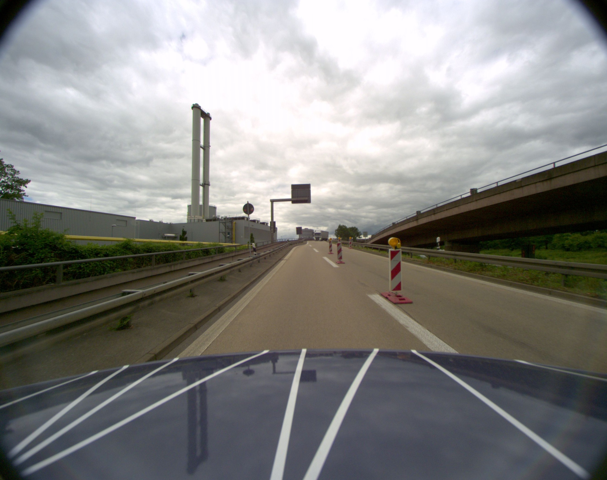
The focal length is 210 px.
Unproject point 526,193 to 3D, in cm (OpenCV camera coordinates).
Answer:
(1360, -301, 1305)

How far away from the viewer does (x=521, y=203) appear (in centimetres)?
1456

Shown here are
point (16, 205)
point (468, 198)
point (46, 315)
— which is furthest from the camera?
point (16, 205)

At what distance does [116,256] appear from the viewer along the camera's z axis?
8179mm

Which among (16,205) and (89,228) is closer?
(16,205)

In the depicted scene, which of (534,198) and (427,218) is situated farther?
(427,218)

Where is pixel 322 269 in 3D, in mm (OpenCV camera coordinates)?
(961, 1488, 11670)

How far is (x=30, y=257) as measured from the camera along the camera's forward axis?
18.5ft

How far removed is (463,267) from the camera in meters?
9.50

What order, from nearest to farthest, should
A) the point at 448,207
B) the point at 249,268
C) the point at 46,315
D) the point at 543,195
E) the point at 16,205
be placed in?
1. the point at 46,315
2. the point at 249,268
3. the point at 543,195
4. the point at 448,207
5. the point at 16,205

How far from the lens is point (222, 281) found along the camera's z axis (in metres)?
7.35

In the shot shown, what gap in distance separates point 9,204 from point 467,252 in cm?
6144

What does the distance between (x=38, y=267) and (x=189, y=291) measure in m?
4.88

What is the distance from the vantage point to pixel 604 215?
12.7 meters

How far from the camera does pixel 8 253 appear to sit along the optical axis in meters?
5.37

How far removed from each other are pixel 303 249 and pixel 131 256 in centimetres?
2008

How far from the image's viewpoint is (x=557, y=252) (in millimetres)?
47614

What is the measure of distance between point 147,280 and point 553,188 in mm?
19210

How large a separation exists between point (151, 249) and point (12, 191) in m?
66.4

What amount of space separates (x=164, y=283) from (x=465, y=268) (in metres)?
11.1

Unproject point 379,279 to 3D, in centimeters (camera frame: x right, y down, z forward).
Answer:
(303, 147, 857)

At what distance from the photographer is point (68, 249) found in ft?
22.0
